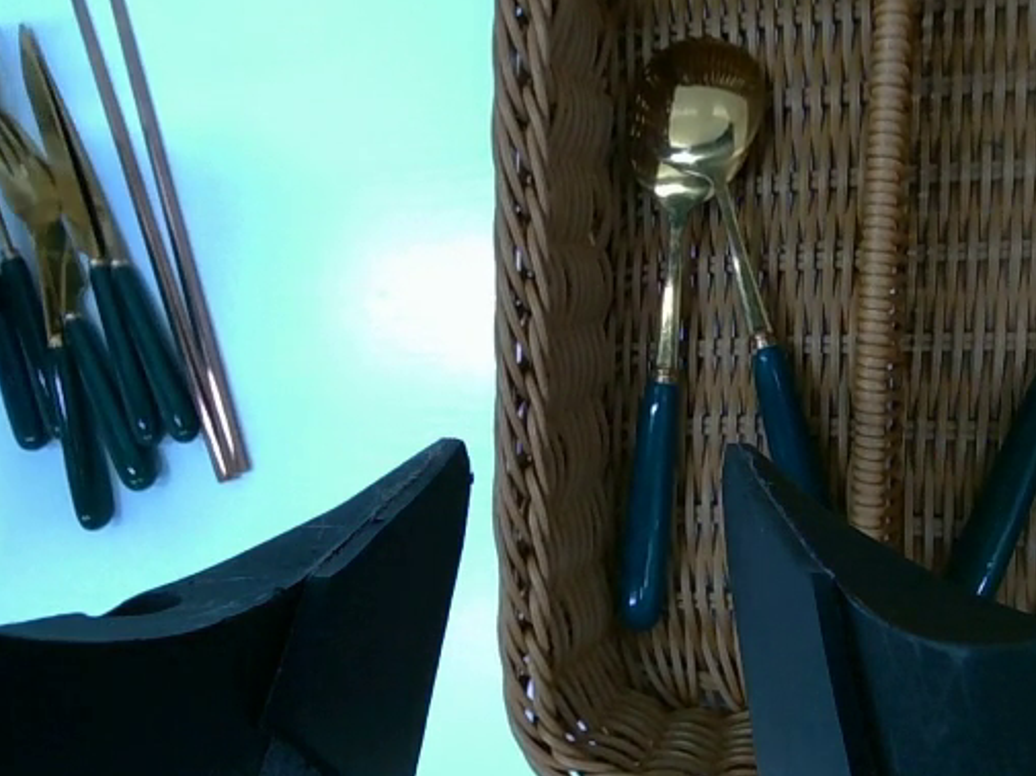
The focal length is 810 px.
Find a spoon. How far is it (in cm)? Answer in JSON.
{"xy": [698, 109], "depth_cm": 25.4}
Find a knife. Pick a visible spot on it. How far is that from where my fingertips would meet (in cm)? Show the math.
Where the fingertips would meet: at (591, 459), depth ≈ 14.9 cm
Knife: at (150, 380), depth ≈ 34.1 cm
Ahead = object depth - fingertip depth = 34.1 - 14.9 = 19.2 cm
Right of the fingertips ≈ -19.6 cm
Down from the fingertips ≈ -0.8 cm
Distance = √(ahead² + right² + down²) = √(19.2² + (-19.6)² + (-0.8)²) = 27.4 cm
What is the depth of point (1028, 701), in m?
0.04
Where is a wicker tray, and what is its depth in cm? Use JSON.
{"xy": [936, 21], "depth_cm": 23.9}
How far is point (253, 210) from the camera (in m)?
0.33
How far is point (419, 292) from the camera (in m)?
0.30
